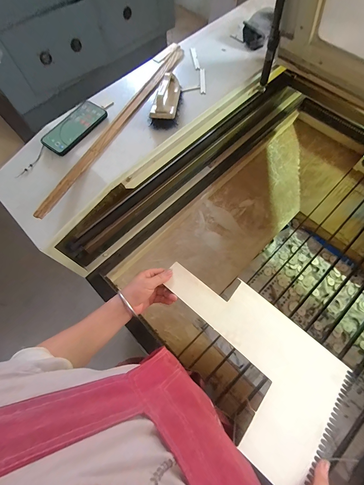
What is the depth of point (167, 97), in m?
0.531
